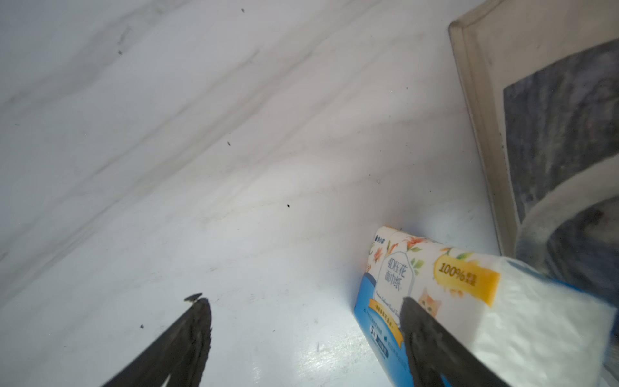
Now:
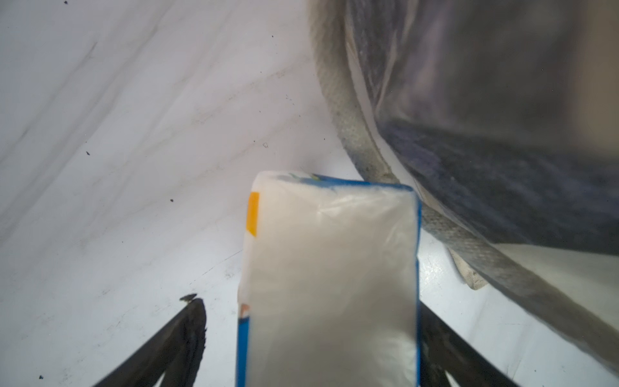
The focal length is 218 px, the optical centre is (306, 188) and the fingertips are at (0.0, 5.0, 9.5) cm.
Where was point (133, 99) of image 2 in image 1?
[277, 108]
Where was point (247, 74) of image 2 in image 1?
[377, 115]
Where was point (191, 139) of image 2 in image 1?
[317, 157]
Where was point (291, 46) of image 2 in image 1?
[423, 100]
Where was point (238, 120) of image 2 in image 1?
[360, 152]
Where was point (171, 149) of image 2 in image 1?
[299, 160]
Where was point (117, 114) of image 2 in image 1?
[261, 117]
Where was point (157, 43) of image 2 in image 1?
[308, 65]
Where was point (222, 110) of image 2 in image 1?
[349, 139]
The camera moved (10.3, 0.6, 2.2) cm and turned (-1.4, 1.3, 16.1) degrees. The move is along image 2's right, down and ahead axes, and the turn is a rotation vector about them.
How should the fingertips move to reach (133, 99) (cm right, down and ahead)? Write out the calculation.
In image 1: (277, 108)
Lens distortion: small
Without the rotation = (277, 108) rotated by (1.4, -1.3, -16.1) degrees = (250, 114)
Disparity in x = 250 - 133 = 117 px
Pixels from centre = 250 - 306 = -56 px
Depth = (focal length * move right - pixels from centre * move ahead) / disparity = (218 * 10.3 - (-56) * 2.2) / 117 = (2245.4 - (-123.2)) / 117 = 2368.6 / 117 = 20.2 cm
Right of the camera: about -16.1 cm
Down from the camera: about -7.8 cm
From the fingertips = (right, down, depth) - fingertips = (-16.1, -7.8, 20.2) - (0.0, 5.0, 9.5) = (-16.1, -12.8, 10.7) cm
Would the fingertips close on that exact spot? no
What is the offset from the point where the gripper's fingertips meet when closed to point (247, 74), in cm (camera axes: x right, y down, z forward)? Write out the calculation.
In image 1: (377, 115)
Lens distortion: small
Without the rotation = (377, 115) rotated by (1.4, -1.3, -16.1) degrees = (349, 93)
Disparity in x = 349 - 247 = 102 px
Pixels from centre = 349 - 306 = 43 px
Depth = (focal length * move right - pixels from centre * move ahead) / disparity = (218 * 10.3 - 43 * 2.2) / 102 = (2245.4 - 94.6) / 102 = 2150.8 / 102 = 21.1 cm
Right of the camera: about -5.8 cm
Down from the camera: about -10.4 cm
From the fingertips = (right, down, depth) - fingertips = (-5.8, -10.4, 21.1) - (0.0, 5.0, 9.5) = (-5.8, -15.4, 11.6) cm
Would the fingertips close on that exact spot? no
